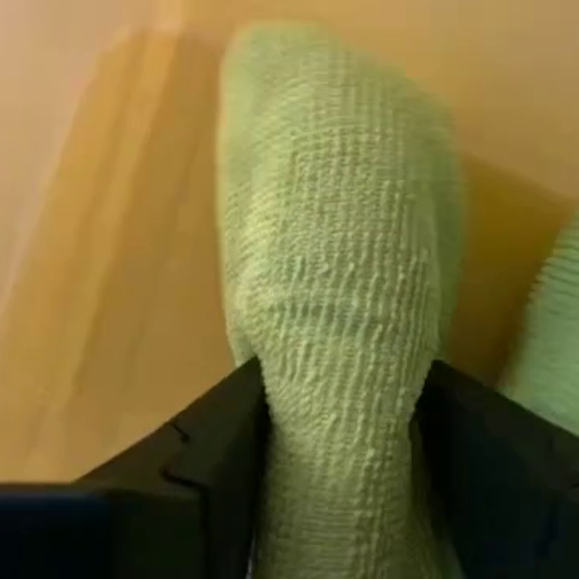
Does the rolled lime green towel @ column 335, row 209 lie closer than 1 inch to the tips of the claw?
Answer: no
